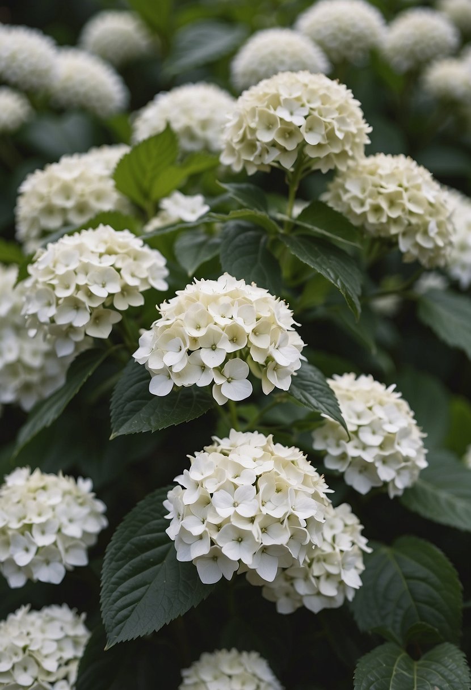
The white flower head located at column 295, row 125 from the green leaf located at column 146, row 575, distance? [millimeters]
459 mm
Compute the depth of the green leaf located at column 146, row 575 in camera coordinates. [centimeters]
97.4 cm
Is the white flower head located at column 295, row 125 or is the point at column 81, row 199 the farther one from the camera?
The point at column 81, row 199
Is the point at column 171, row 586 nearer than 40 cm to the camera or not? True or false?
False
